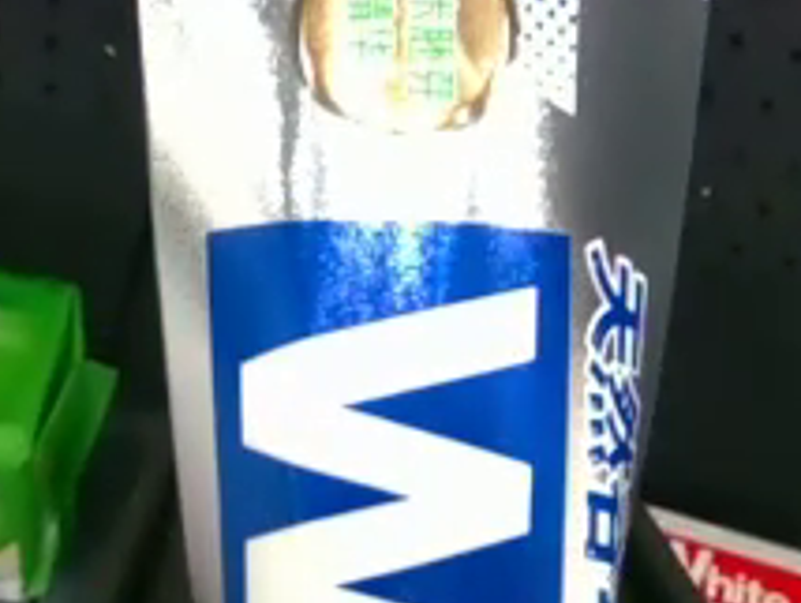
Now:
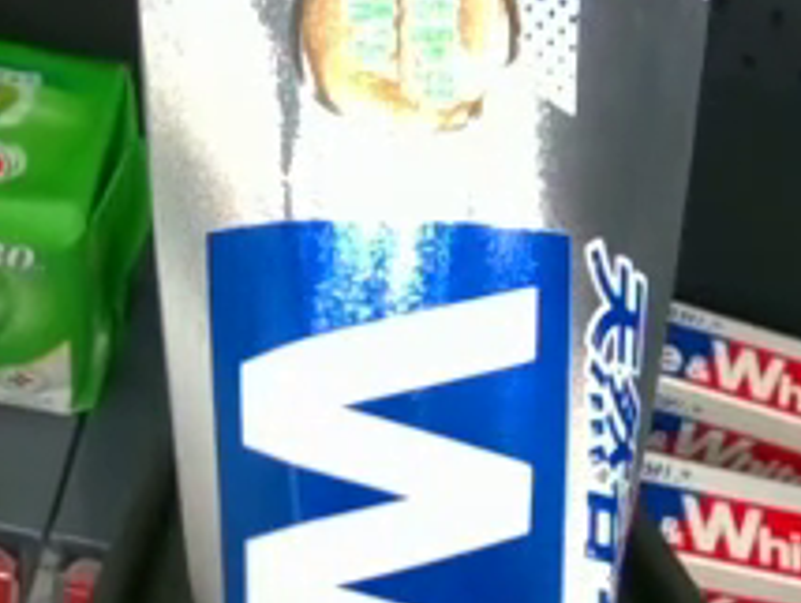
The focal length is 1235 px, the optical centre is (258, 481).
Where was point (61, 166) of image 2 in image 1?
[8, 390]
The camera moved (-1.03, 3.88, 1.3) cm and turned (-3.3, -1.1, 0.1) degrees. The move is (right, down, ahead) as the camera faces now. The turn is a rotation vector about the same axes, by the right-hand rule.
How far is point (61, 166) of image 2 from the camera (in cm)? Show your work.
Same point in image 1: (8, 390)
Lens distortion: small
Corrected for the turn = (8, 390) rotated by (3.3, 1.1, -0.1) degrees = (31, 319)
Disparity in y = 319 - 166 = 153 px
Pixels from centre = 319 - 481 = -162 px
Depth = (focal length * move down - pixels from centre * move ahead) / disparity = (1235 * 3.88 - (-162) * 1.3) / 153 = (4791.8 - (-210.6)) / 153 = 5002.4 / 153 = 32.7 cm
